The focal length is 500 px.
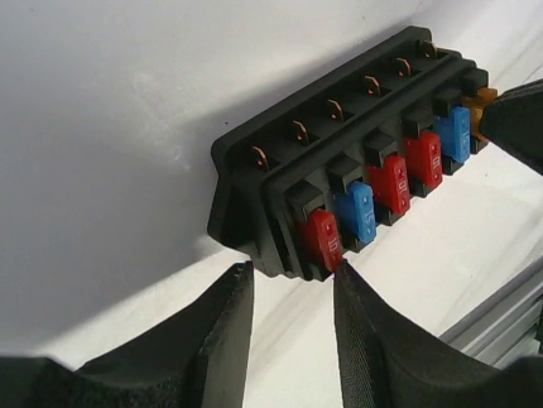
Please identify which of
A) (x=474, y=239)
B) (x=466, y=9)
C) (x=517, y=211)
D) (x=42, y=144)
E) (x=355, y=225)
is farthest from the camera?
(x=517, y=211)

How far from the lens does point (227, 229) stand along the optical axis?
0.143m

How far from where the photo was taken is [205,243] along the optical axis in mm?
155

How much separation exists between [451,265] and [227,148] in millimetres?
175

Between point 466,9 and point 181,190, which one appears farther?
point 466,9

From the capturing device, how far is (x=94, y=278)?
136mm

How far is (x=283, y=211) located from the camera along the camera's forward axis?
129 mm

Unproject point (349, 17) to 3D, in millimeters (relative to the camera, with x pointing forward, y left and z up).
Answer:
(158, -25, 60)

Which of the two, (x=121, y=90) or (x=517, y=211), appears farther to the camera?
(x=517, y=211)

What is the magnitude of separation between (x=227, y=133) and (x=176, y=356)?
0.259 ft

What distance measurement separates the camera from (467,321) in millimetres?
308

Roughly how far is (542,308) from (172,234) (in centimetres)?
34.3

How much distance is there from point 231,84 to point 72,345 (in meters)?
0.085

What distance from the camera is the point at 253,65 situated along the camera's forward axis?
0.468ft

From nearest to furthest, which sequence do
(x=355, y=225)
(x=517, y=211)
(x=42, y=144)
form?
(x=42, y=144) → (x=355, y=225) → (x=517, y=211)

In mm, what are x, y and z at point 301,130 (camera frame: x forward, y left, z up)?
(139, -8, 21)

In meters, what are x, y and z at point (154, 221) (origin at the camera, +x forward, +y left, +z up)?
(0.141, 0.033, -0.005)

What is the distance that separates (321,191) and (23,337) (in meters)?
0.086

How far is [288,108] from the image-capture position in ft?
0.476

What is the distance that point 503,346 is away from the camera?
35.5 cm

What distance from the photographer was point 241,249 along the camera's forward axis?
0.484ft

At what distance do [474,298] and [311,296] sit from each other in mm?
153

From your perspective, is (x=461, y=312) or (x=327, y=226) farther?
(x=461, y=312)
